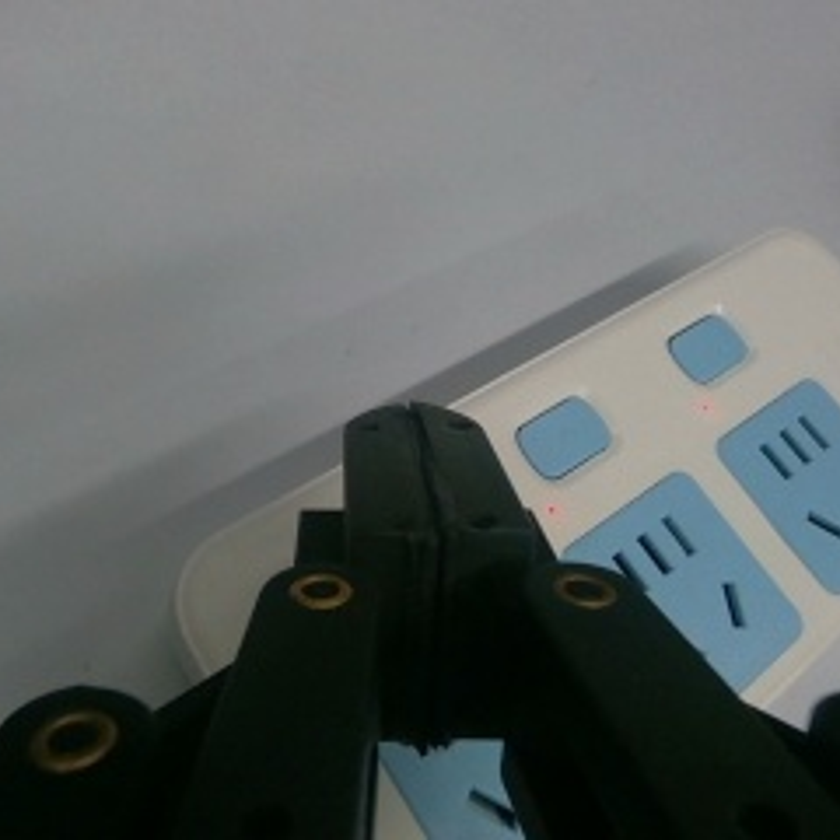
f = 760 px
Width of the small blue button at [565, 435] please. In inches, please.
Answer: 0.4 in
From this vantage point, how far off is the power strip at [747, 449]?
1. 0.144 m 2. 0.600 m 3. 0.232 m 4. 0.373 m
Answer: 1
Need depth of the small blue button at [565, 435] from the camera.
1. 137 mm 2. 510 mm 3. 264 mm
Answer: 1
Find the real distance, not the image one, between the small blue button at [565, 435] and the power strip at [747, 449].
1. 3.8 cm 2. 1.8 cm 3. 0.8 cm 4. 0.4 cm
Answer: 1
